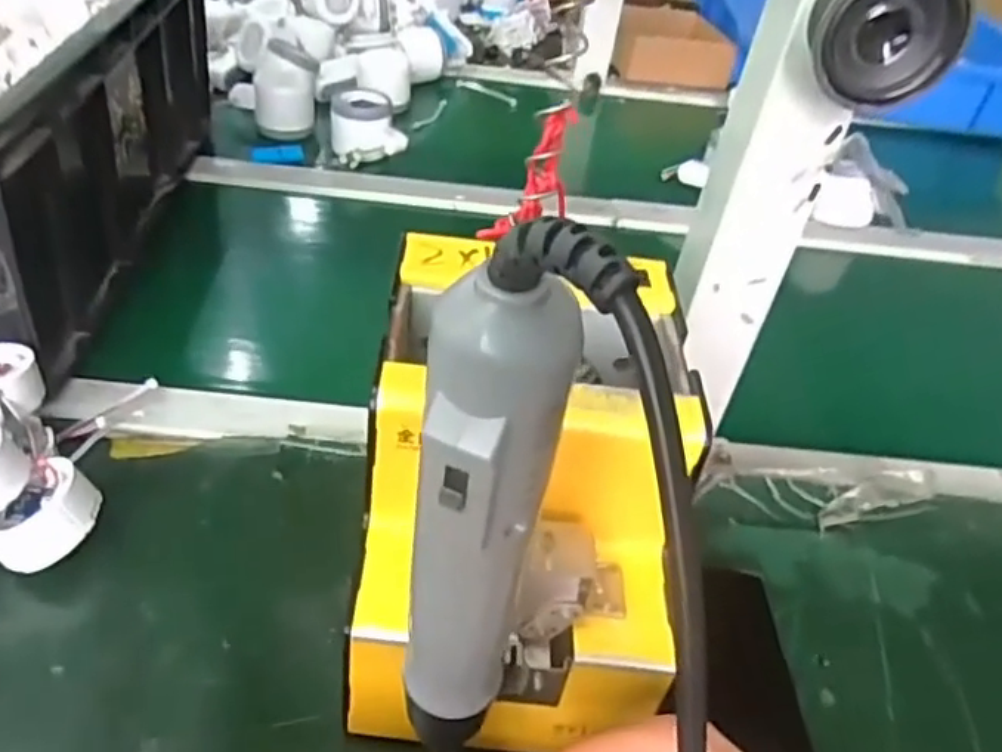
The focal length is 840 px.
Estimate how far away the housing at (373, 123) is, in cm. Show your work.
Endpoints: (330, 140), (409, 140)
Real span ≈ 7.7 cm
Span in the image = 409 − 330 = 79 px
Distance from the camera = focal length × real span ÷ span in the image = 840 × 7.7 ÷ 79 = 81.9 cm
